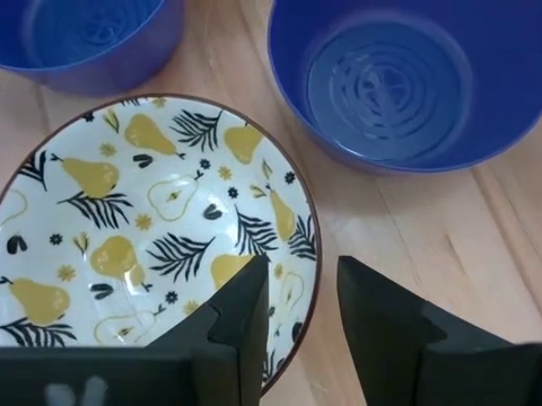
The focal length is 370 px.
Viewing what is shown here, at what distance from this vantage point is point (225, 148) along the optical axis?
0.490ft

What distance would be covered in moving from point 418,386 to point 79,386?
0.168 ft

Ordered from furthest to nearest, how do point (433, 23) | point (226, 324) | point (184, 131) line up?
point (433, 23), point (184, 131), point (226, 324)

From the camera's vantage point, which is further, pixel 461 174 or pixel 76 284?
pixel 461 174

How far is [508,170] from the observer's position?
18.1 cm

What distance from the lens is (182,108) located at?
0.142 metres

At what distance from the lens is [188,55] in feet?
0.665

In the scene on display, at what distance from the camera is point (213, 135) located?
0.483ft

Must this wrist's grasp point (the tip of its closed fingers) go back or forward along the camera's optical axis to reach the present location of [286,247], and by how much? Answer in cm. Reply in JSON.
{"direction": "forward", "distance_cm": 3.4}

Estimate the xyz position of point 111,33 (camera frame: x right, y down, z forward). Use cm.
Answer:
(-9.1, -9.6, 20.6)

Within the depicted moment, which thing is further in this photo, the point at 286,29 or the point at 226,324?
the point at 286,29

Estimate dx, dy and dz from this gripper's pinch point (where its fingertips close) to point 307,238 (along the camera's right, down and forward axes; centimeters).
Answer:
(0.3, -0.7, 1.9)

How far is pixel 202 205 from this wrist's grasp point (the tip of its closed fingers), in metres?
0.076

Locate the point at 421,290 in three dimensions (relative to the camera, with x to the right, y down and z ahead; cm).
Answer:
(7.0, 4.1, 17.1)

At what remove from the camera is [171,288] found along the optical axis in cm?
16.8

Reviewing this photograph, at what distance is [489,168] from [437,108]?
0.039m

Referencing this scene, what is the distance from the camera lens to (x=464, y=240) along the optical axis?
17.5cm

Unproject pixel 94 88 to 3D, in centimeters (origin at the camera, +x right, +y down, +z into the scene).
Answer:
(-8.8, -5.7, 18.1)

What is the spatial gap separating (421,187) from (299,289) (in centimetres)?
9.2

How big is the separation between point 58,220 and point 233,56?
122 millimetres

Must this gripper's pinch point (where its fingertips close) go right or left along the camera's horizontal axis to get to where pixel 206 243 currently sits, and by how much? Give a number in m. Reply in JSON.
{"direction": "left", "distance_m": 0.040}

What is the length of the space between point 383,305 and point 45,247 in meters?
0.134

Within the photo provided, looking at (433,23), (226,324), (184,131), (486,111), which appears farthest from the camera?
(433,23)

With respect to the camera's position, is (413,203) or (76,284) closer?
(76,284)

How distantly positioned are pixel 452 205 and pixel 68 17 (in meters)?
0.235

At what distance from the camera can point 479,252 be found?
0.173 metres

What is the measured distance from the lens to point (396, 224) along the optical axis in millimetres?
178
